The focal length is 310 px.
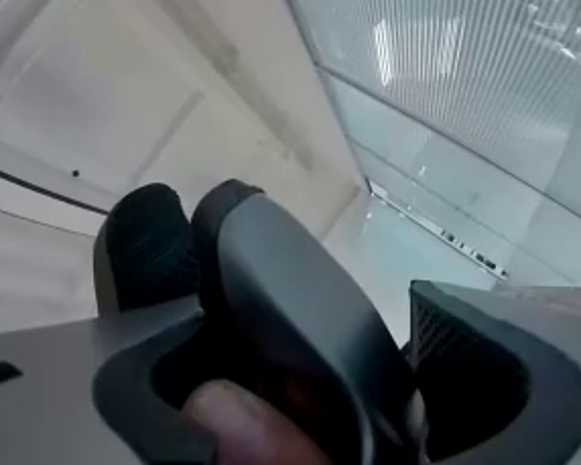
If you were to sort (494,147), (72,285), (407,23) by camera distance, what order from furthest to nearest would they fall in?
(72,285) → (494,147) → (407,23)

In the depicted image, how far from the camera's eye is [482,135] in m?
1.19

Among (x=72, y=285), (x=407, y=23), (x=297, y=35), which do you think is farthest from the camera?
(x=72, y=285)

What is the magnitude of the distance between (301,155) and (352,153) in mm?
1640

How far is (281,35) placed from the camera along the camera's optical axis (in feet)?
5.44

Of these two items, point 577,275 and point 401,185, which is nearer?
point 577,275

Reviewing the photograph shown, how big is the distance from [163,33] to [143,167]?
130.3 cm

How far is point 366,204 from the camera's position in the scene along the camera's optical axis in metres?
4.68

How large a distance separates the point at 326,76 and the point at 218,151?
190.1 cm

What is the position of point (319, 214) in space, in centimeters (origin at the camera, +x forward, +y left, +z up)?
(498.2, -46.7, 28.3)

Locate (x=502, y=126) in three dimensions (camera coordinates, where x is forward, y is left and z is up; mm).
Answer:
(1035, -882, 390)

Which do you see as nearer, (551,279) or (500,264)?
(551,279)

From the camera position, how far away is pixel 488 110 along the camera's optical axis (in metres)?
1.01

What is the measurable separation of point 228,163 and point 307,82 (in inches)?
72.61

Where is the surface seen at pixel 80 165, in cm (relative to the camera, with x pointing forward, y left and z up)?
(233.0, 175.9, 44.5)

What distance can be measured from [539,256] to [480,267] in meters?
1.80

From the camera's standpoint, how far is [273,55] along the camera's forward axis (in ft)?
6.95

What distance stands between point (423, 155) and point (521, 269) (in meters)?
1.99

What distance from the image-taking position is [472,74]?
887 mm

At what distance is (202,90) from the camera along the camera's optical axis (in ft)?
8.72

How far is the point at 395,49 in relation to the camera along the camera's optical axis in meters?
1.08

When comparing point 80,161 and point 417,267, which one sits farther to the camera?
point 417,267

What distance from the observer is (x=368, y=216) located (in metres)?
4.63
